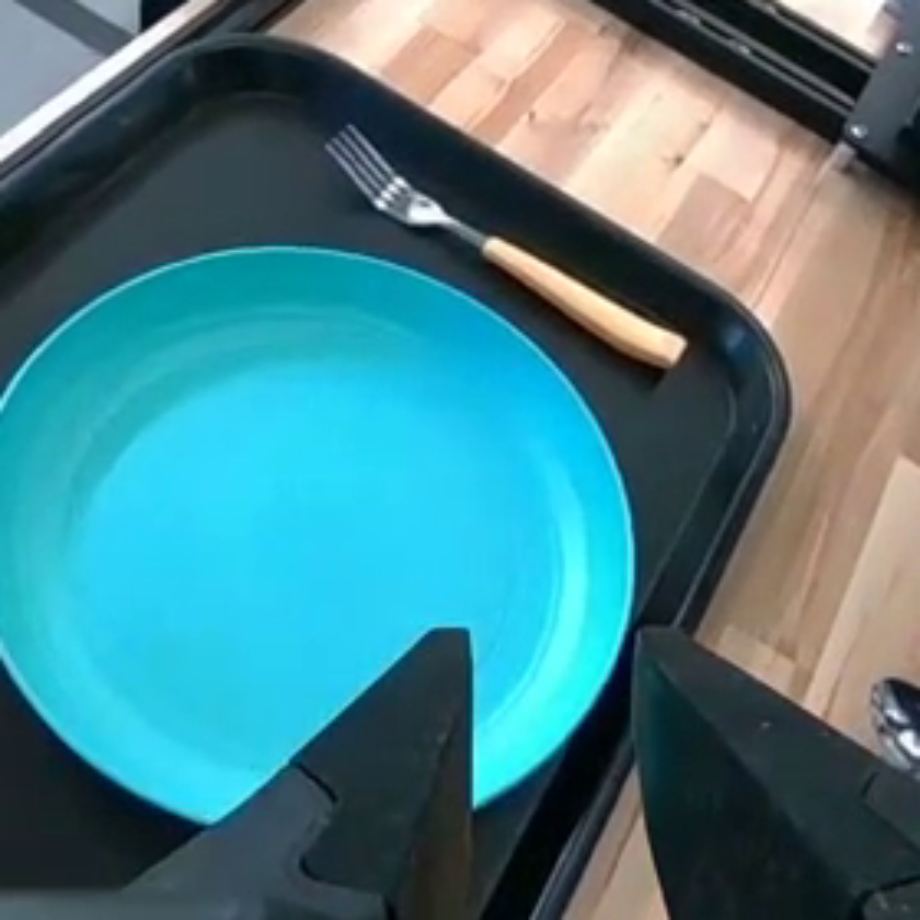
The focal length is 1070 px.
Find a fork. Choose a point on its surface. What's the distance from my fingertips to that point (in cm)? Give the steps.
Where the fingertips would meet: pixel (566, 681), depth ≈ 11.0 cm
Fork: pixel (405, 205), depth ≈ 54.5 cm
Forward = object depth − fingertip depth = 54.5 − 11.0 = 43.5 cm
Right of the fingertips ≈ -4.2 cm
Down from the fingertips ≈ -16.8 cm
Total distance = √(forward² + right² + down²) = √(43.5² + (-4.2)² + (-16.8)²) = 46.8 cm
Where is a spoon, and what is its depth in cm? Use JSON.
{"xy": [915, 727], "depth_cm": 45.6}
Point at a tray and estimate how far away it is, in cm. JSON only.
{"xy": [185, 172], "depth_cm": 52.3}
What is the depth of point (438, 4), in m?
0.64
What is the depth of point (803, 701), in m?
0.47
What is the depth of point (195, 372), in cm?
45.7
